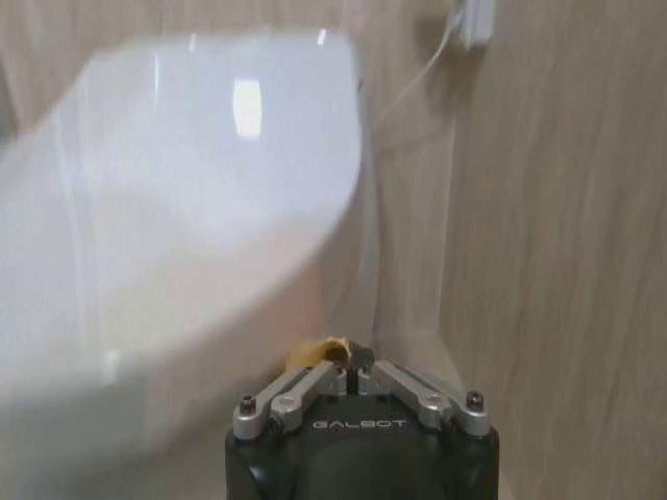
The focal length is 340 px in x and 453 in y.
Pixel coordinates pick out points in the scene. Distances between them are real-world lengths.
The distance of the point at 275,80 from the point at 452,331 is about 657 mm.
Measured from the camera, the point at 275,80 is 409 mm away.
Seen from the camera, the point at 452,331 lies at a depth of 861 mm.
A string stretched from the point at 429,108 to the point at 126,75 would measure 621 mm.
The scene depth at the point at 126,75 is 423 mm.
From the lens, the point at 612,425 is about 457 mm away.
